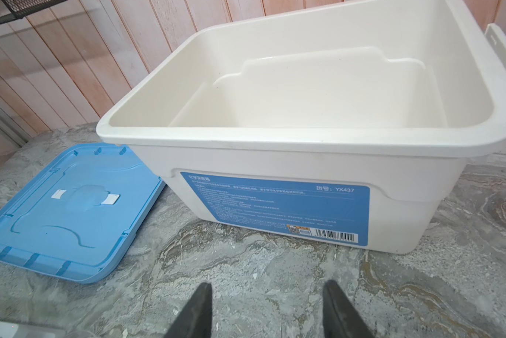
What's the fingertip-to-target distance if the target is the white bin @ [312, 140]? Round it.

I estimate 9cm.

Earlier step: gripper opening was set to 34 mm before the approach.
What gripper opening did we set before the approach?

It was set to 34 mm.

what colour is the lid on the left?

It's light blue.

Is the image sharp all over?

No, the tub and surface are fairly clear but the gripper fingertips at the bottom are blurry.

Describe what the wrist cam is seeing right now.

An open, empty-looking white plastic tub with a printed label sits on a grey marbled surface, with a blue lid lying to its left. Pinkish wood-look panelling runs behind them. Two dark gripper fingertips show at the bottom edge.

